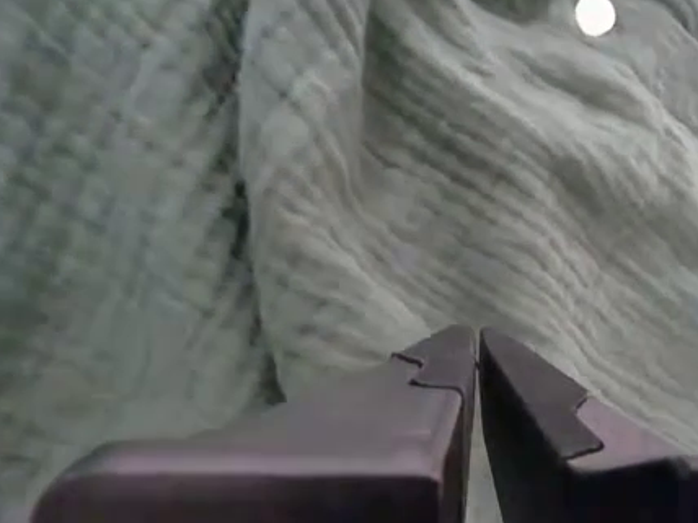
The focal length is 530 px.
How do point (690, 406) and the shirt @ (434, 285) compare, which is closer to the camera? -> the shirt @ (434, 285)
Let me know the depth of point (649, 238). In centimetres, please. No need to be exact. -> 15 cm
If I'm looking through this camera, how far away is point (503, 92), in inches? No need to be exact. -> 5 in
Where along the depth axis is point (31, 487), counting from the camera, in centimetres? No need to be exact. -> 12 cm
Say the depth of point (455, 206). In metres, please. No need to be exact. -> 0.13 m
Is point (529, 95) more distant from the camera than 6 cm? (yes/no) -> yes
